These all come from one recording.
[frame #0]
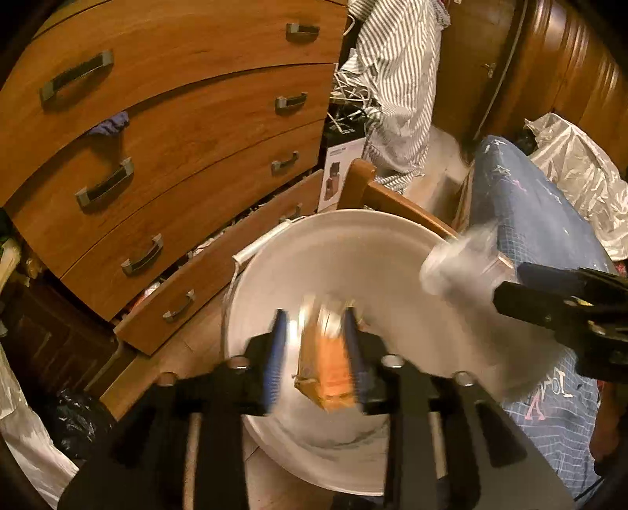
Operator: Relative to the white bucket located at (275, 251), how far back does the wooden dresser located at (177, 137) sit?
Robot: 10.7 cm
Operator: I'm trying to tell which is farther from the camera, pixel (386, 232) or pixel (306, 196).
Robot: pixel (306, 196)
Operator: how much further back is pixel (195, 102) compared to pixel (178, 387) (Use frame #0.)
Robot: 21.2 cm
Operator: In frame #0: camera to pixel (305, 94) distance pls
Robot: 45.6 cm
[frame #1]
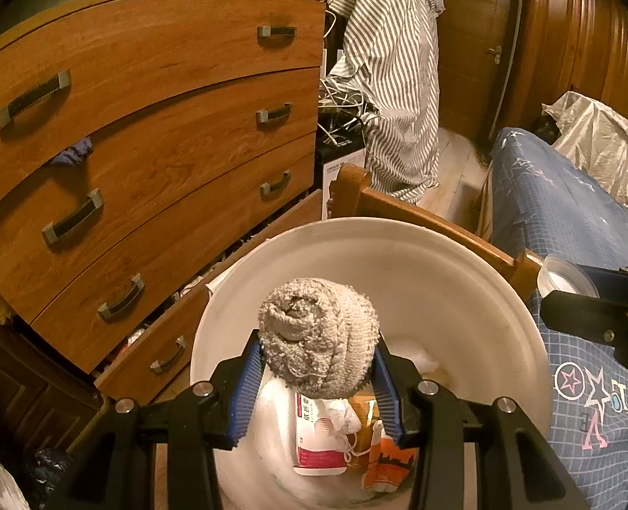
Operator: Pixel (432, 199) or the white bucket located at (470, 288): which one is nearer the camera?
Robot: the white bucket located at (470, 288)
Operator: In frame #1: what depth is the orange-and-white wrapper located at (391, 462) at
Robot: 19.3 cm
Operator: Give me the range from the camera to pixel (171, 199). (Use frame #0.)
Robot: 36.1 cm
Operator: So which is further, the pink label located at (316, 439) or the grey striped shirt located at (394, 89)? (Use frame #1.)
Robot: the grey striped shirt
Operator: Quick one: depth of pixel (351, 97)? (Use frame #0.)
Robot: 65.4 cm
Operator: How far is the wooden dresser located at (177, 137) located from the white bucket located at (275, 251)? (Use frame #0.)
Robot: 28.3 cm
